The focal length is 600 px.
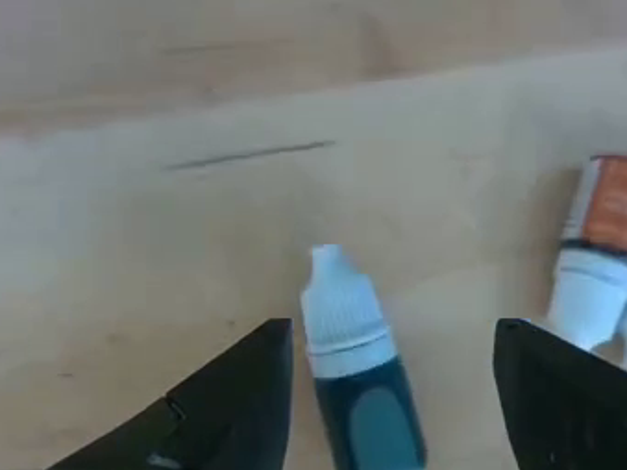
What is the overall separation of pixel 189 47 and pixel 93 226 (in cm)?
4.1

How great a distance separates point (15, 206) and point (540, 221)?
4.44 inches

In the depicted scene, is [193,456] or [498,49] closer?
[193,456]

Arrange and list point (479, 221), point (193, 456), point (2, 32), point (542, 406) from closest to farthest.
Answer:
point (193, 456), point (542, 406), point (2, 32), point (479, 221)

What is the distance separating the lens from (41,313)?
0.381 ft

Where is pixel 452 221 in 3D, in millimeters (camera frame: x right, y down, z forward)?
(32, -3, 136)

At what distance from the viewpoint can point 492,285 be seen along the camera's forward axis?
0.451ft

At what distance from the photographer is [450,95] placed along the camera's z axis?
137mm

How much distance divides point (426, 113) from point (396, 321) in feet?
0.154

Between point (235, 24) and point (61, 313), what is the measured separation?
67mm

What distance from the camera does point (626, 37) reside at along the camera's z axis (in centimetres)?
14.9

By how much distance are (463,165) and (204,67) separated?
6.1cm

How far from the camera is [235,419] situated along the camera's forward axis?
2.75 inches

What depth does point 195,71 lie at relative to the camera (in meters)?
0.125

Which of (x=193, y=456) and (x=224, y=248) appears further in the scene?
(x=224, y=248)

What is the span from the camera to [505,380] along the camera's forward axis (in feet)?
0.357

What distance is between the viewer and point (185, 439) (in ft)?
0.213

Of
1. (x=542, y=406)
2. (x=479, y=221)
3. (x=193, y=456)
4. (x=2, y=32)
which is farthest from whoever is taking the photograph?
(x=479, y=221)

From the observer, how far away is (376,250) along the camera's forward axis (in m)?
0.131

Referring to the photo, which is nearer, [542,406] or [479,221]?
[542,406]

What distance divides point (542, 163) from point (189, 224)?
0.273 ft

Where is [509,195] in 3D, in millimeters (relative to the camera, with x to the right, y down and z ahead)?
(46, -9, 139)

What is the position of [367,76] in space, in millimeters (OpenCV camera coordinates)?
(12, -35, 133)
